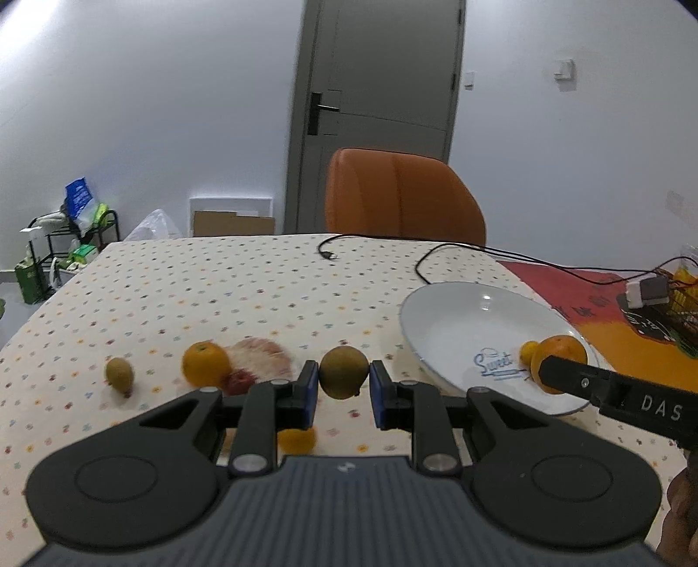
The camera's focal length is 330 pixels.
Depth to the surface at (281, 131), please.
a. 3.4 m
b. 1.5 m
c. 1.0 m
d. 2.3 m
b
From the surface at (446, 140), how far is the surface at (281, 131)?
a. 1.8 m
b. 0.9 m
b
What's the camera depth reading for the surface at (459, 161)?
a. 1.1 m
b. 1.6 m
b
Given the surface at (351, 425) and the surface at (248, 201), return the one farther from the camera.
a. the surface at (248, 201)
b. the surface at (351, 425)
a
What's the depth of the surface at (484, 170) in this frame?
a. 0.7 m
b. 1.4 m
b
